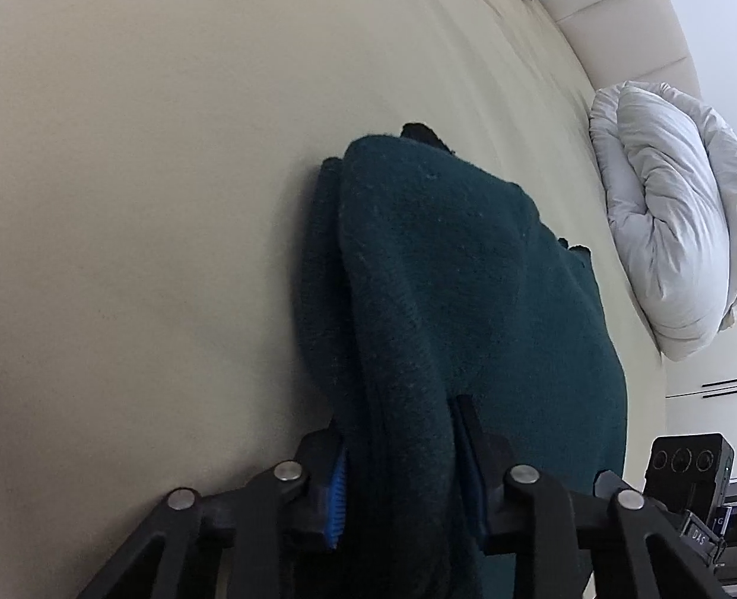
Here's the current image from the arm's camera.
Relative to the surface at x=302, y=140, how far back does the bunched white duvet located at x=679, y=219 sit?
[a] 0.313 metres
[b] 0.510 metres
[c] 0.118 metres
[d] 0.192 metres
a
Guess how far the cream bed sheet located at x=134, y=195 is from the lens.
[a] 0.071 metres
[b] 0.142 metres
a
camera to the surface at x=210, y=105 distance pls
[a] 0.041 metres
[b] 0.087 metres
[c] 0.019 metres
b
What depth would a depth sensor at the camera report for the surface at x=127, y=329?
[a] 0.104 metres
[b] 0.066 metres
b
